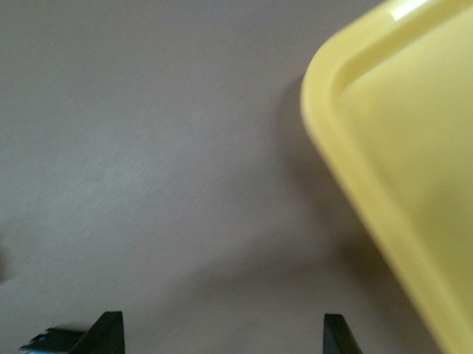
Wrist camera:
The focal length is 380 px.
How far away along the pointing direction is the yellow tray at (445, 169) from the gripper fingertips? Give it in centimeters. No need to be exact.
around 6 centimeters
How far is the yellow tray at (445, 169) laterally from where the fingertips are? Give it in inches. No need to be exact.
right by 5 inches
